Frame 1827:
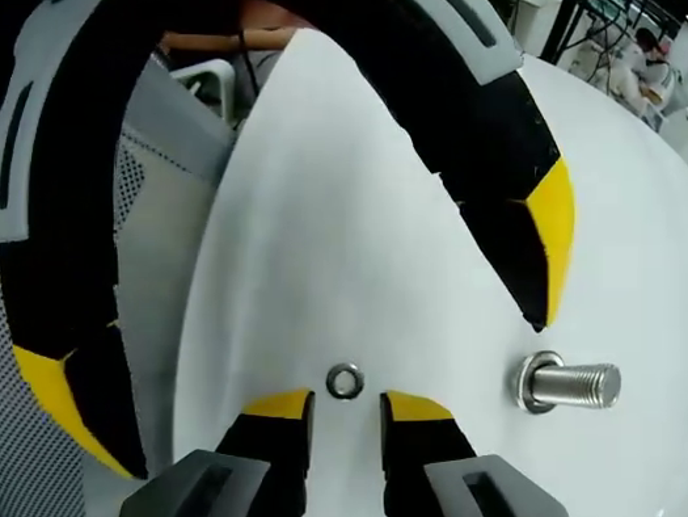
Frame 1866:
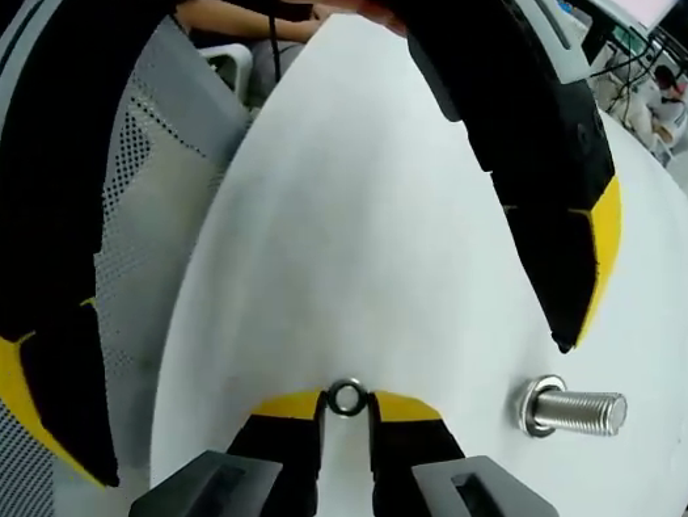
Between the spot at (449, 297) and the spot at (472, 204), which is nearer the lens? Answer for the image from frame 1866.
The spot at (449, 297)
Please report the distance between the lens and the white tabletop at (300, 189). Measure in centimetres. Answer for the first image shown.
17 centimeters
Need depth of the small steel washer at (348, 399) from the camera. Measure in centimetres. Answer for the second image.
12 centimeters
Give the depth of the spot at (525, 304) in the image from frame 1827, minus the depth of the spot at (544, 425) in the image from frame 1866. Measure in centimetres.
-3 centimeters
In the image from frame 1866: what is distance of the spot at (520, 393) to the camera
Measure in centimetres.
11 centimeters
